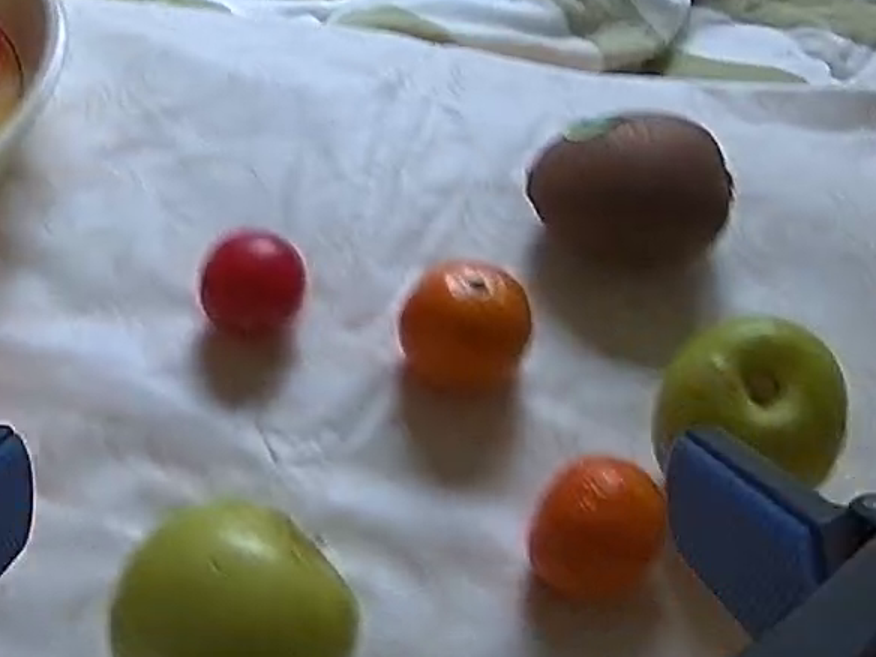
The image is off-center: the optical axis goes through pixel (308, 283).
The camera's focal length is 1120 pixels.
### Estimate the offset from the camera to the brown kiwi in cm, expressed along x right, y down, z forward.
[8.4, 0.3, 32.5]

